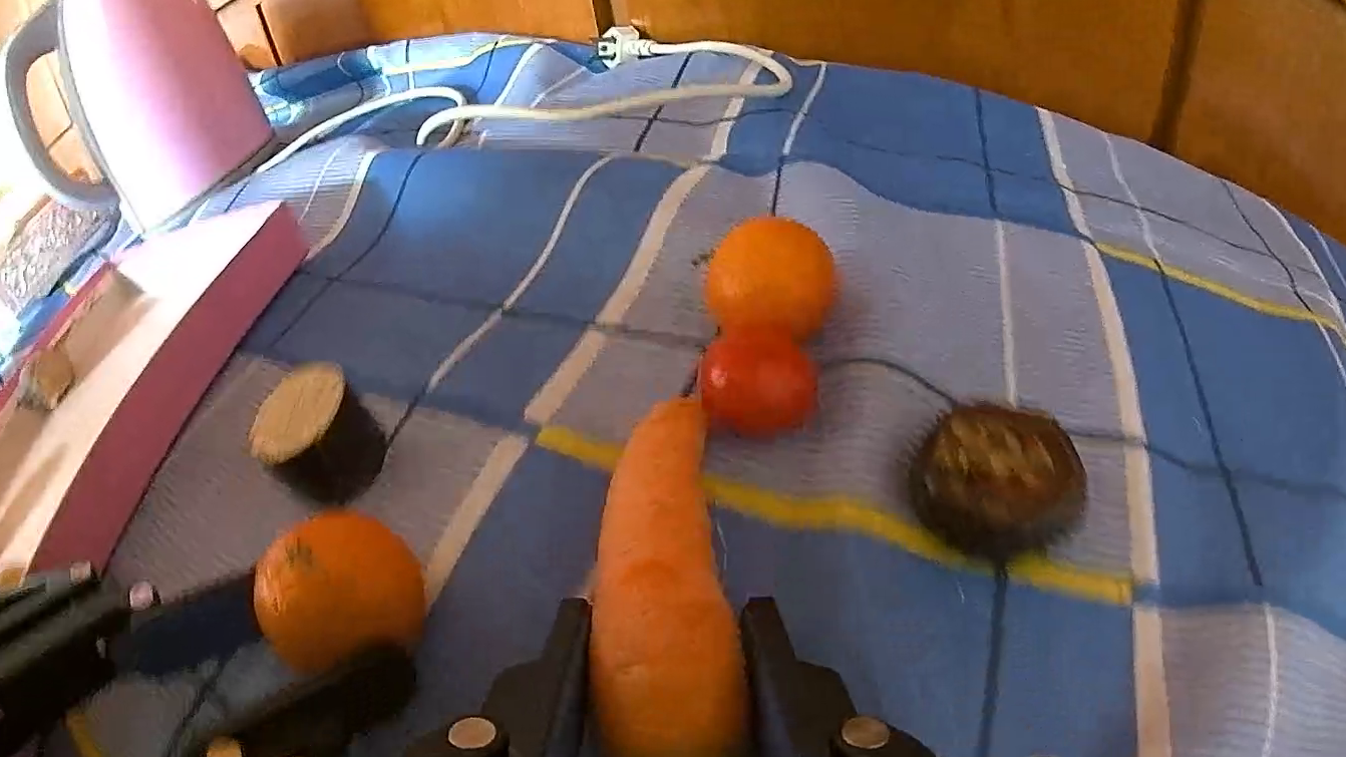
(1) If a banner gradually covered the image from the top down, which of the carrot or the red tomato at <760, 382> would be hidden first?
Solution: the red tomato
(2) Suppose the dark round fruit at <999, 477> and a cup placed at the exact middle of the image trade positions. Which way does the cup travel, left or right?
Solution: right
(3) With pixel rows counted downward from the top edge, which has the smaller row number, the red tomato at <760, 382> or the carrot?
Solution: the red tomato
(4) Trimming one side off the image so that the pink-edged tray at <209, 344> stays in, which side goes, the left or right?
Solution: right
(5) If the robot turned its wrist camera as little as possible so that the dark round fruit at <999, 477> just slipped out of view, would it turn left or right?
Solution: left
